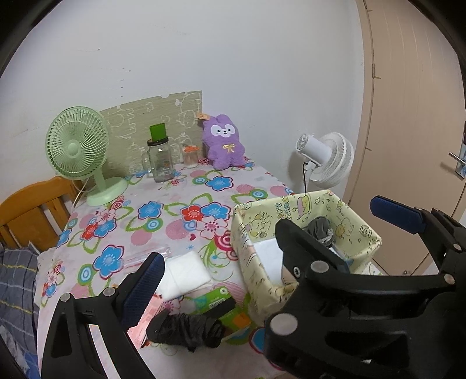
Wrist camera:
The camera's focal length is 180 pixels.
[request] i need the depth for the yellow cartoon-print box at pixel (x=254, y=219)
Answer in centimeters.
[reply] 29.3 cm, roughly.
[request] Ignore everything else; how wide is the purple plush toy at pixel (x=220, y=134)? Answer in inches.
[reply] Maybe 4.7 in.
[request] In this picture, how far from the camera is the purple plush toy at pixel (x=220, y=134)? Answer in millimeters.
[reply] Roughly 598 mm.
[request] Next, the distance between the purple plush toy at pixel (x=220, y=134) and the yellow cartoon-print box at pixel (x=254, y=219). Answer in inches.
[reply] Close to 16.3 in.
